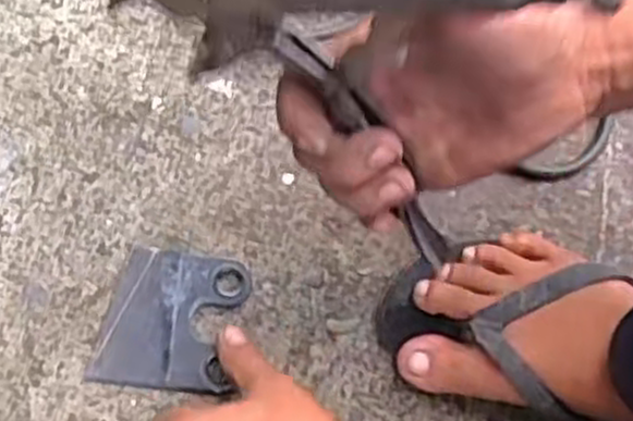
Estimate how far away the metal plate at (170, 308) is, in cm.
52.8
